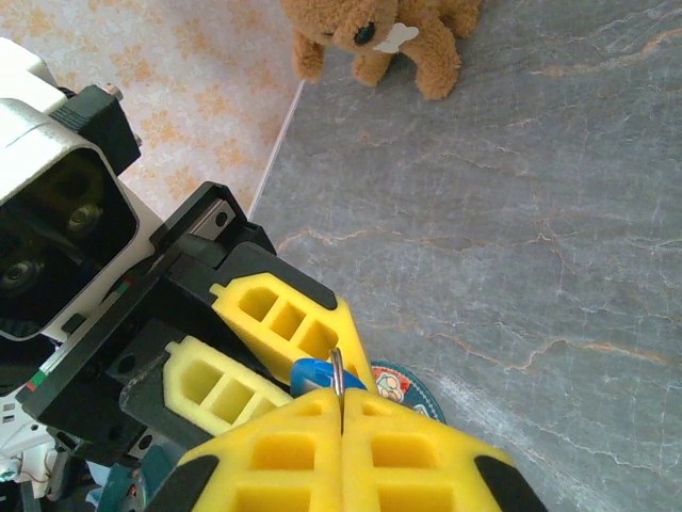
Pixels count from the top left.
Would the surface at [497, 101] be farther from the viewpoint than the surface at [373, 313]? Nope.
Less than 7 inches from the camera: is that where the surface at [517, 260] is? Nope.
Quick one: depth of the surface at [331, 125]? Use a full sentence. The surface at [331, 125] appears at a camera distance of 23.8 inches.
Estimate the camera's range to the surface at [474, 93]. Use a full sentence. In camera coordinates, the surface at [474, 93] has a depth of 17.9 inches.
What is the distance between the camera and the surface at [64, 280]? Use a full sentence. The camera's distance to the surface at [64, 280] comes out to 4.4 inches.
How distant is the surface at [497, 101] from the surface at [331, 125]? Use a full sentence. distance from the surface at [331, 125] to the surface at [497, 101] is roughly 9.8 inches
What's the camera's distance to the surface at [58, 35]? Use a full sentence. Measured from the camera, the surface at [58, 35] is 20.4 inches away.
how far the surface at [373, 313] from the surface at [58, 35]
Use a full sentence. distance from the surface at [373, 313] to the surface at [58, 35] is roughly 20.6 inches
